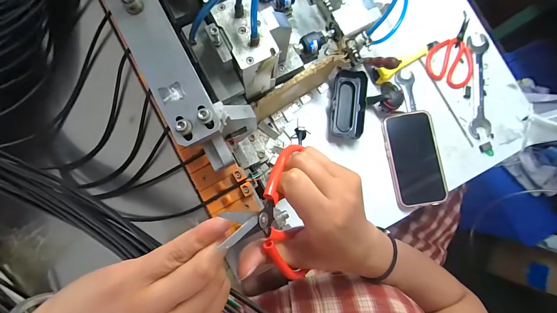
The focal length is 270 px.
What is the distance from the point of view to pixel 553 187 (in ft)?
2.479

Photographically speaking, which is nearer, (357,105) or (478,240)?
(357,105)

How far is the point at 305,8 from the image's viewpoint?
1.555 feet

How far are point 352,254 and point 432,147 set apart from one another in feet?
1.028

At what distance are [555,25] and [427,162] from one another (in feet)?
2.239

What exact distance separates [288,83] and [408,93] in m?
0.233

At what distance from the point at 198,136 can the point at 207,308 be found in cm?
12.9

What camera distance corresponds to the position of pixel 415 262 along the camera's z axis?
319 millimetres

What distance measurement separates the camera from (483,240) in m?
0.996

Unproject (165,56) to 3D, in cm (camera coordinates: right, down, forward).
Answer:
(-9.5, -8.5, 23.0)

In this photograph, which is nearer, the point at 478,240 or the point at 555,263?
the point at 555,263

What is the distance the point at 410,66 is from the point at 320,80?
162 mm

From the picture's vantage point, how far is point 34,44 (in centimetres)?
29.8

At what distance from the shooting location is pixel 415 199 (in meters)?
0.465

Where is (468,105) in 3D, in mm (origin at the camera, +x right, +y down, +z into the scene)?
(327, -89, 468)

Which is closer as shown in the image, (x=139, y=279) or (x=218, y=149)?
(x=139, y=279)

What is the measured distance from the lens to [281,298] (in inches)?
9.98

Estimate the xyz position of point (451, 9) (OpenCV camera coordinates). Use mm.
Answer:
(310, -264, 487)

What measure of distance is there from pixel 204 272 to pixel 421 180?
1.370 feet

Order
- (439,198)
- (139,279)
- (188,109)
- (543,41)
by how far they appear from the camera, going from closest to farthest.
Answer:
(139,279)
(188,109)
(439,198)
(543,41)

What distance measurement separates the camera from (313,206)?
18.1 cm

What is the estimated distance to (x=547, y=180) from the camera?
766 mm

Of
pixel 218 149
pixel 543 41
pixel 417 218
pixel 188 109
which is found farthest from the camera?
pixel 543 41
